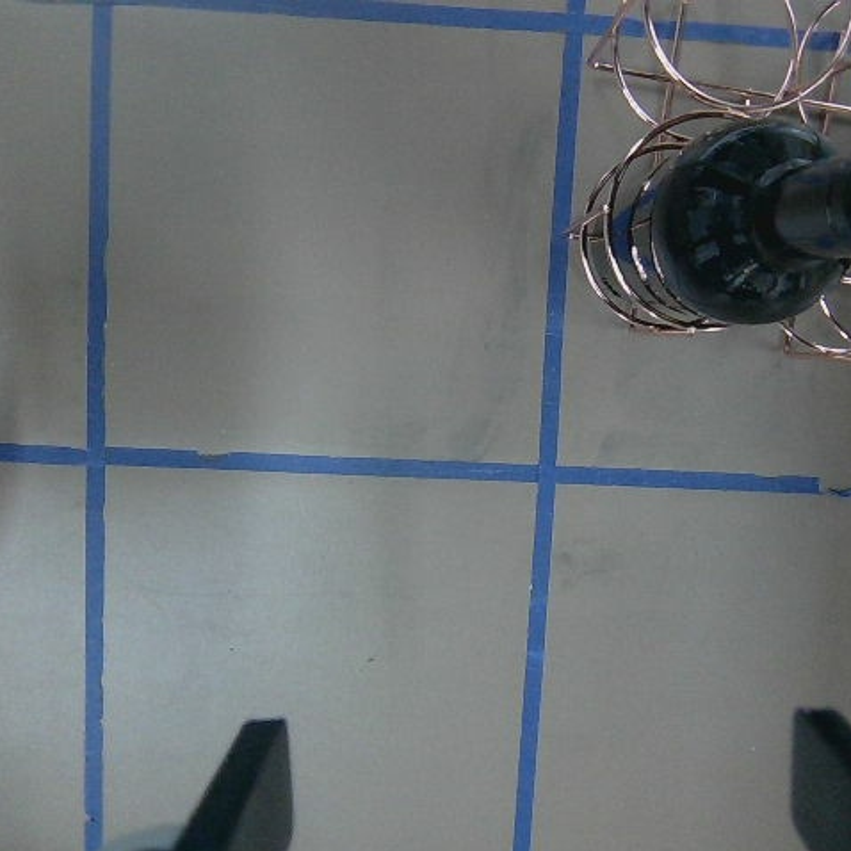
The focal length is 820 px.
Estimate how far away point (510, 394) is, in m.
0.447
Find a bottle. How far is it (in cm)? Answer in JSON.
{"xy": [764, 218], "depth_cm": 25.3}
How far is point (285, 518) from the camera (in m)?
0.449
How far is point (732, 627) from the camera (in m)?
0.466
